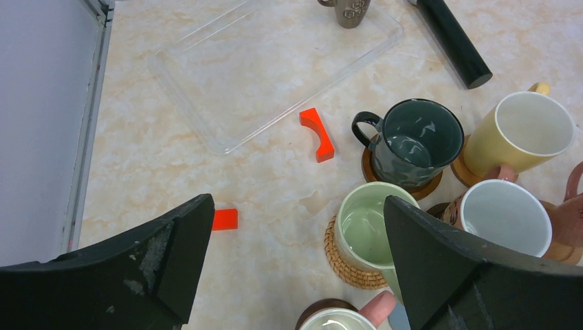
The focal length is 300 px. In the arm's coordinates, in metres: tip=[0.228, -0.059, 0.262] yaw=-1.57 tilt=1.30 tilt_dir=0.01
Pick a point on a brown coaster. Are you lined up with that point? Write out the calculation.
Brown coaster: at (361, 278)
Spot straight below the gripper: (306, 262)
Gap right in the picture ≈ 0.066 m
Gap up in the picture ≈ -0.020 m
Picture right, in the arm's axes = (cos(yaw), sin(yaw)) = (cos(-1.57), sin(-1.57)) = (0.001, -1.000)
Picture up, in the arm's axes = (-sin(yaw), cos(yaw)) = (1.000, 0.001)
Move = gap right · picture right + gap up · picture up = 0.066 · (0.001, -1.000) + (-0.020) · (1.000, 0.001) = (-0.020, -0.066) m
Target = tip + move = (0.228, -0.059) + (-0.020, -0.066) = (0.208, -0.125) m
Distance to move = √((-0.020)² + (-0.066)²) = 0.069 m
Lined up (within 0.02 m)? 0.069 ≥ 0.02, so no
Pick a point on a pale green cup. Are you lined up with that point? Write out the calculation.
Pale green cup: at (361, 238)
Spot straight below the gripper: (306, 262)
Gap right in the picture ≈ 0.069 m
Gap up in the picture ≈ 0.026 m
Picture right, in the arm's axes = (cos(yaw), sin(yaw)) = (cos(-1.57), sin(-1.57)) = (0.001, -1.000)
Picture up, in the arm's axes = (-sin(yaw), cos(yaw)) = (1.000, 0.001)
Move = gap right · picture right + gap up · picture up = 0.069 · (0.001, -1.000) + 0.026 · (1.000, 0.001) = (0.026, -0.069) m
Target = tip + move = (0.228, -0.059) + (0.026, -0.069) = (0.254, -0.128) m
Distance to move = √(0.026² + (-0.069)²) = 0.074 m
Lined up (within 0.02 m)? 0.074 ≥ 0.02, so no
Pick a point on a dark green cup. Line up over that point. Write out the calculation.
Dark green cup: at (416, 147)
Spot straight below the gripper: (306, 262)
Gap right in the picture ≈ 0.155 m
Gap up in the picture ≈ 0.149 m
Picture right, in the arm's axes = (cos(yaw), sin(yaw)) = (cos(-1.57), sin(-1.57)) = (0.001, -1.000)
Picture up, in the arm's axes = (-sin(yaw), cos(yaw)) = (1.000, 0.001)
Move = gap right · picture right + gap up · picture up = 0.155 · (0.001, -1.000) + 0.149 · (1.000, 0.001) = (0.149, -0.155) m
Target = tip + move = (0.228, -0.059) + (0.149, -0.155) = (0.377, -0.214) m
Distance to move = √(0.149² + (-0.155)²) = 0.215 m
Lined up before the move (within 0.02 m)? 0.215 ≥ 0.02, so no
